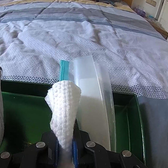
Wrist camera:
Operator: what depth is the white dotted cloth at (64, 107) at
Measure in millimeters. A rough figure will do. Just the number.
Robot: 99
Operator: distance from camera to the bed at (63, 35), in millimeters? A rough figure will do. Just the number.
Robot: 308
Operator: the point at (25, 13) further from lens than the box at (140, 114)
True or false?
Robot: True.
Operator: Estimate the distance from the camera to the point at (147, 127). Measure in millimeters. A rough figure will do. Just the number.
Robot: 163
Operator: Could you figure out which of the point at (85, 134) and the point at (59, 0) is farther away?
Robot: point at (59, 0)
